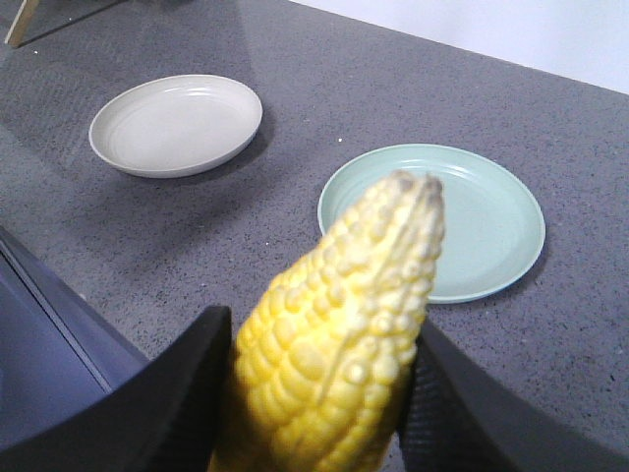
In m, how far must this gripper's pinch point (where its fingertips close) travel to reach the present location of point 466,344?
0.277

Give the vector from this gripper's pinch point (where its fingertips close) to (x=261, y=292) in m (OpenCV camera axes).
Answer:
(-0.045, 0.032, 0.294)

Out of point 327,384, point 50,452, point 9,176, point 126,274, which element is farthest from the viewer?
point 9,176

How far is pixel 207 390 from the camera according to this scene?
80mm

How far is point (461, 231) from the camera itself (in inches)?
17.16

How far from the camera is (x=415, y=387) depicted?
9.0 centimetres

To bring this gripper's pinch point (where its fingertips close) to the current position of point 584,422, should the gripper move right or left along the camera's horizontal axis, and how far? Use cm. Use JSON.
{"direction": "right", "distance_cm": 17.6}

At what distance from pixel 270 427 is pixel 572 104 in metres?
0.602

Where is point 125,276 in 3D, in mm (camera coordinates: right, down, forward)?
(-173, 52, 447)

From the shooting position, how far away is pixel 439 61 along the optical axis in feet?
2.218

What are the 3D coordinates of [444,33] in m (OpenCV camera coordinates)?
(0.189, -0.270, 0.714)

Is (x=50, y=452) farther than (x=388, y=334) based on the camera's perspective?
No

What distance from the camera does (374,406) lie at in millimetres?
87

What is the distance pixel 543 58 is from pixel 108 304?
1.942 ft

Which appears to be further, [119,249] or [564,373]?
[119,249]

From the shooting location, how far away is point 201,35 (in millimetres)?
795

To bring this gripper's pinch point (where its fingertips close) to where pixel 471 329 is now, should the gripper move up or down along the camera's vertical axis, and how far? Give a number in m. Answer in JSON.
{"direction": "down", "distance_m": 0.054}

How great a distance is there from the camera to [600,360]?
351 millimetres

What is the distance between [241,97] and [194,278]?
0.896 feet

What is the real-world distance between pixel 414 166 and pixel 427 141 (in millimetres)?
63

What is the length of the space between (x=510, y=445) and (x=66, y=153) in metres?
0.636

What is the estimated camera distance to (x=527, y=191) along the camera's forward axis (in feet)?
1.430

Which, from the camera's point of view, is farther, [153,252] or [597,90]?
[597,90]

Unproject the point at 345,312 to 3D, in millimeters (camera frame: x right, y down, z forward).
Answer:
(5, 17, 88)

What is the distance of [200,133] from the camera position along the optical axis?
1.930 ft

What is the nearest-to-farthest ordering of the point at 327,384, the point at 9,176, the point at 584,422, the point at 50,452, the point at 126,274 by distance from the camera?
the point at 50,452 → the point at 327,384 → the point at 584,422 → the point at 126,274 → the point at 9,176

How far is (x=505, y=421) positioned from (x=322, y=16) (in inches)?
32.82
